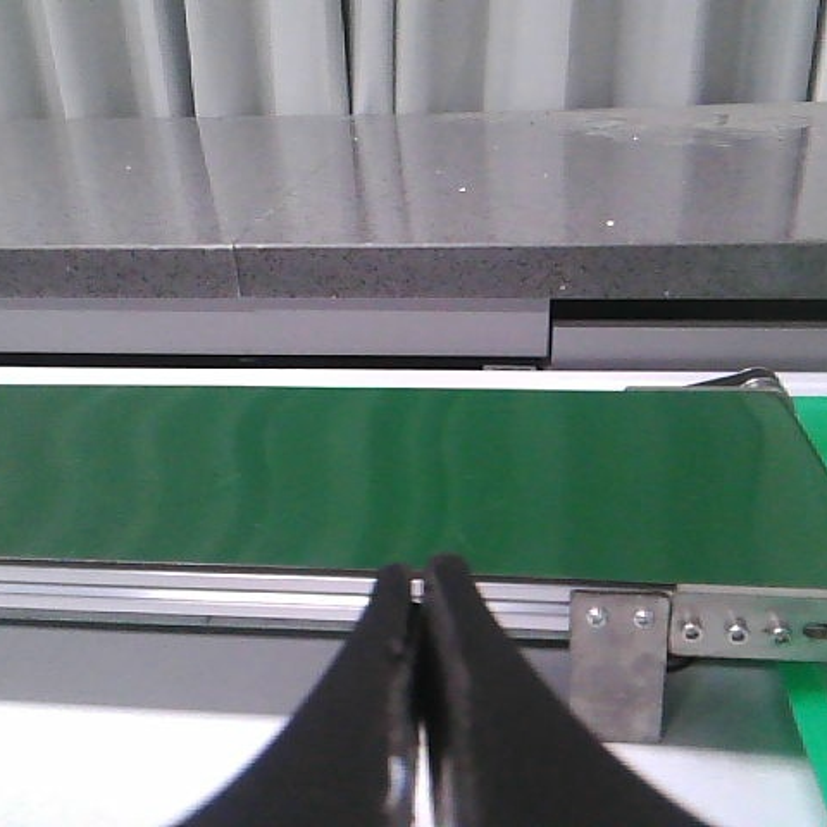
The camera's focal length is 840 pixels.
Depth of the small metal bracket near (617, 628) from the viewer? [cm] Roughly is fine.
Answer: 29cm
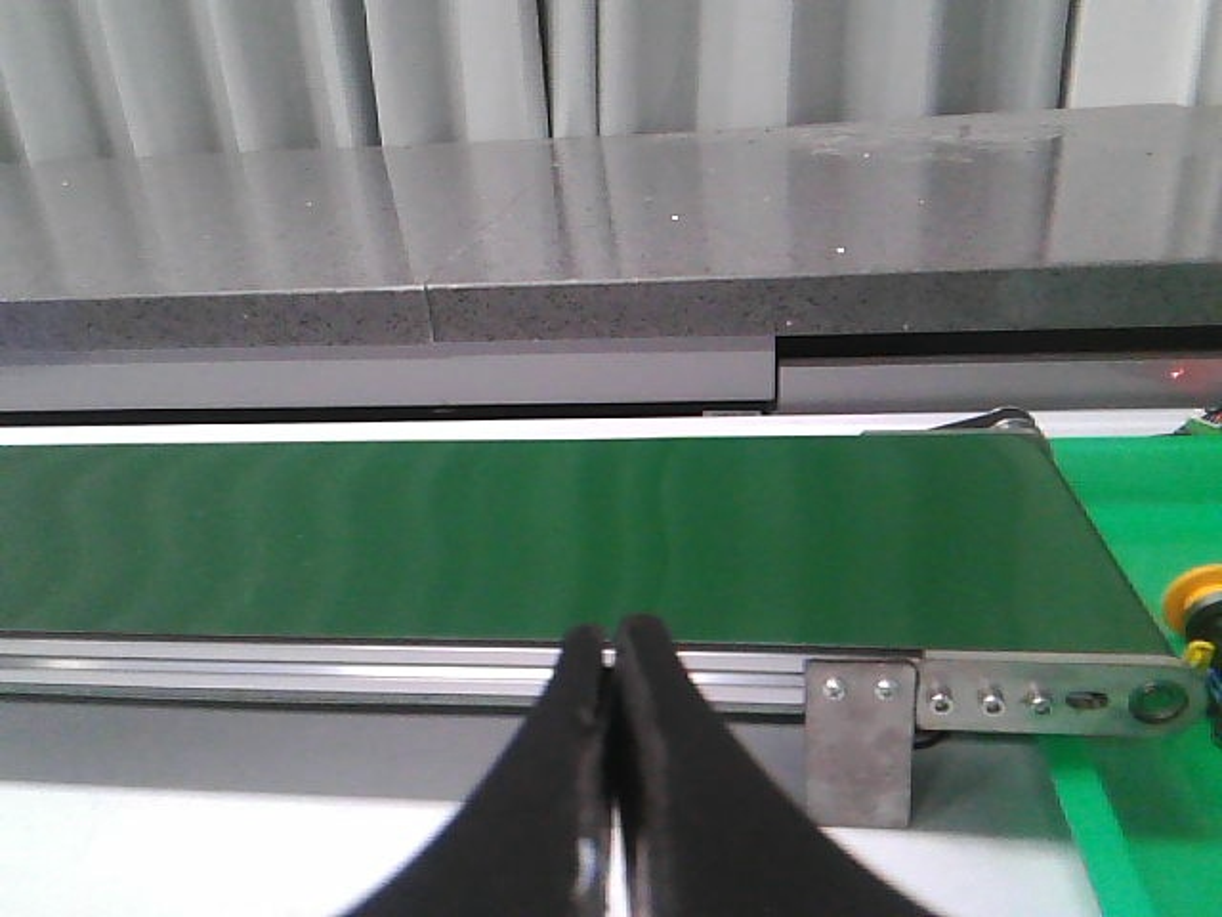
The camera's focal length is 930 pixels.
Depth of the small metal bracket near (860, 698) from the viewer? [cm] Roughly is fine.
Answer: 29cm
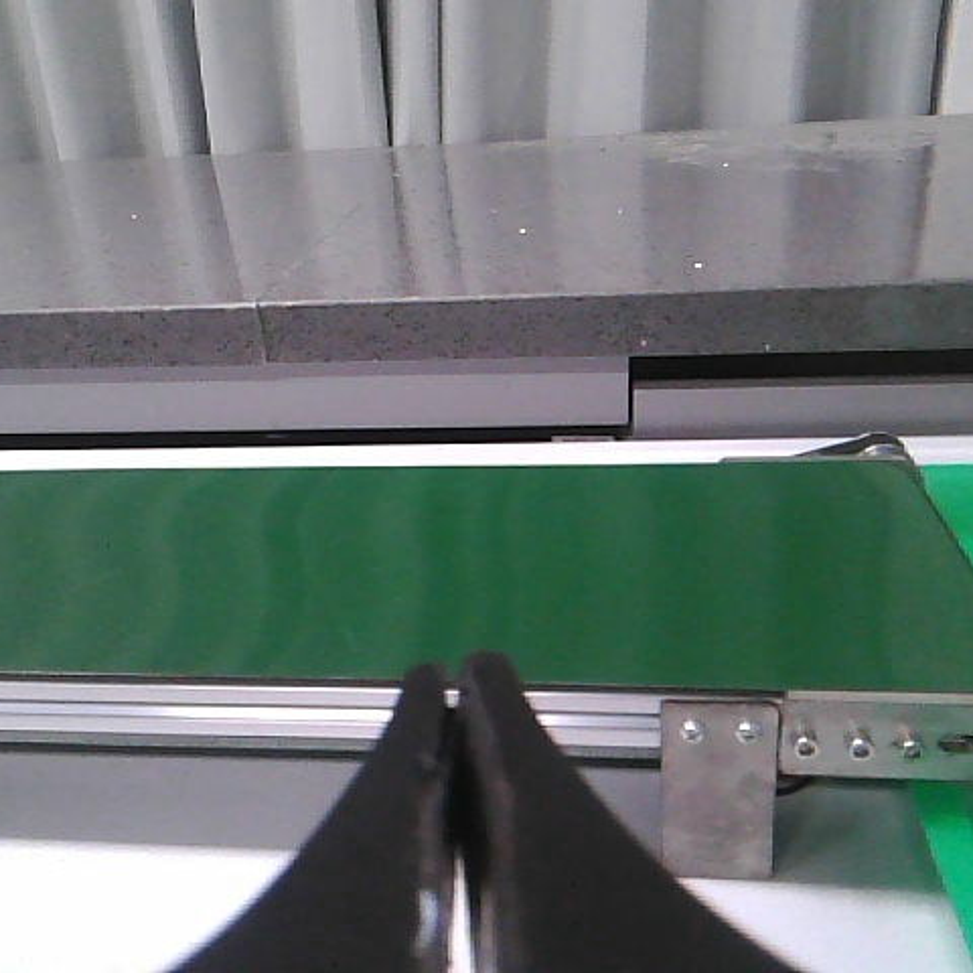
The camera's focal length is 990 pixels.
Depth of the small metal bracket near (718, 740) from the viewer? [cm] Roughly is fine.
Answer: 29cm
